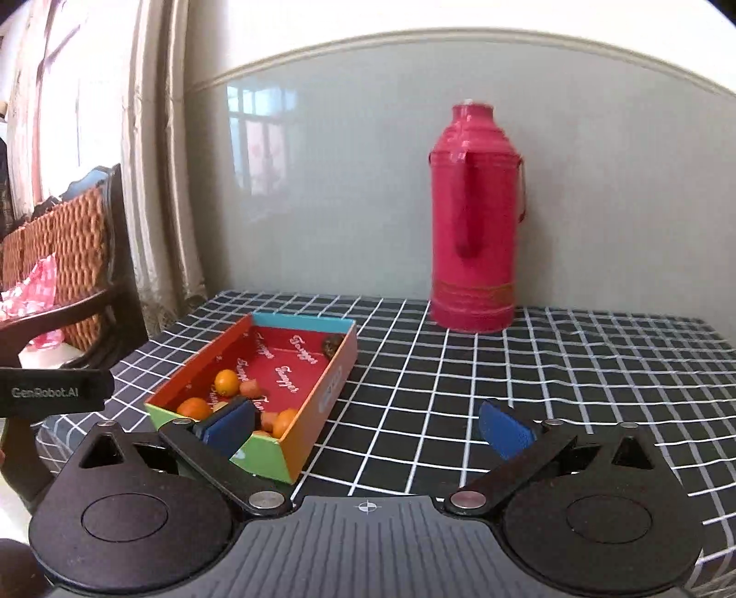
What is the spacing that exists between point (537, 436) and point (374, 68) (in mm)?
705

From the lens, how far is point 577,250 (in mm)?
568

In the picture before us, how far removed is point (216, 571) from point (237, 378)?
39.3 centimetres

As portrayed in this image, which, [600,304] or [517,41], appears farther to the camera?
[600,304]

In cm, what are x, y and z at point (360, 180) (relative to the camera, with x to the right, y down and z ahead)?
(-1.5, -27.3, 64.8)

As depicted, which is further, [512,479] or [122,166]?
[122,166]

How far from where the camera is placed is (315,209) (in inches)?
27.40

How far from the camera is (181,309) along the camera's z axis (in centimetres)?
76.3

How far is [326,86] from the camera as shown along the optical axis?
1.935ft

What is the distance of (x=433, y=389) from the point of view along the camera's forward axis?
0.411 m

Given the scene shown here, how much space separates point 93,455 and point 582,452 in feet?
0.407

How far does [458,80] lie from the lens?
518 mm

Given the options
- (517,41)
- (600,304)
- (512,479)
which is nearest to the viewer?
(512,479)

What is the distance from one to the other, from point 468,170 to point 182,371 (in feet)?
1.455

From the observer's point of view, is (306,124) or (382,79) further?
(306,124)

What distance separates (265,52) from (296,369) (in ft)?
2.303

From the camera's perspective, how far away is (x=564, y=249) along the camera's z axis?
0.576 metres

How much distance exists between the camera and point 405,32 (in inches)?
19.82

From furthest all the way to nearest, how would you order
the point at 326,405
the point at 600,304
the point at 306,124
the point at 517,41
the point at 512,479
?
the point at 306,124 → the point at 600,304 → the point at 517,41 → the point at 326,405 → the point at 512,479

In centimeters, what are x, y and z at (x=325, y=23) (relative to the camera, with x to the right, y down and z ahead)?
(-9.0, -63.1, 53.2)

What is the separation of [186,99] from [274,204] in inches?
16.67

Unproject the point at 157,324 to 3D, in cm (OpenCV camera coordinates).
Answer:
(-52.3, 1.8, 74.2)

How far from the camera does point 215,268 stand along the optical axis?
829 millimetres
